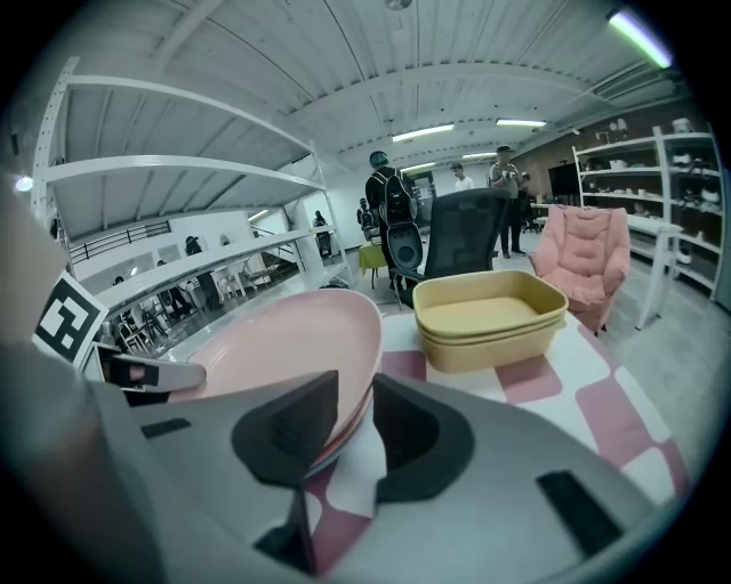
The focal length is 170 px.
[request] Which of the pink plate near [275, 343] and the surface at [457, 346] is the camera farther from? Format: JSON
[reply] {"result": "pink plate near [275, 343]"}
[request] Give me the depth of the surface at [299, 156]. [cm] Format: JSON
[reply] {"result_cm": 146.5}
